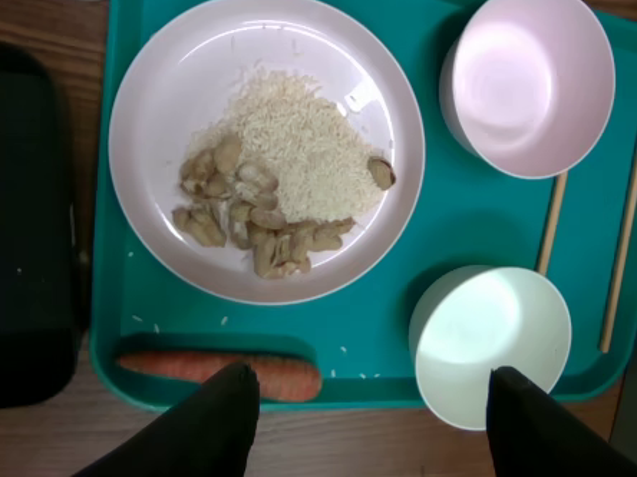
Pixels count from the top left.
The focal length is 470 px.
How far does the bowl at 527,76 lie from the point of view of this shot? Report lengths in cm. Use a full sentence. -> The distance from the camera to the bowl at 527,76 is 33.6 centimeters.
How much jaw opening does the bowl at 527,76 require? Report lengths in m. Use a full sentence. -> A grasp on the bowl at 527,76 requires a jaw opening of about 0.114 meters.
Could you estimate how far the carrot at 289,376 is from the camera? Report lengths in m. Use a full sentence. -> The carrot at 289,376 sits 0.304 meters from the camera.
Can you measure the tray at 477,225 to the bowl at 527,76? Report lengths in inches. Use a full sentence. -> The straight-line distance between the tray at 477,225 and the bowl at 527,76 is 4.5 inches.
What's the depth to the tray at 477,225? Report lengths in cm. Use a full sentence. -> Looking through the camera, the tray at 477,225 is about 34.8 centimeters away.
